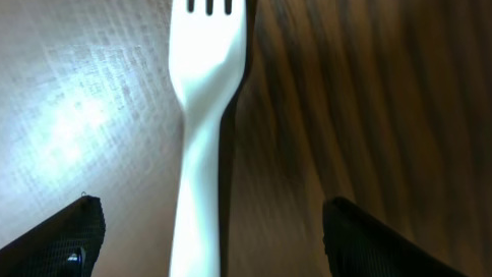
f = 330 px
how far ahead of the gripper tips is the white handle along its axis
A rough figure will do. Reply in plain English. Close to 1 inch.
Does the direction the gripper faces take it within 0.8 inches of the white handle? No.
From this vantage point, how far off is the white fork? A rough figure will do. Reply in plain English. Close to 4 inches.
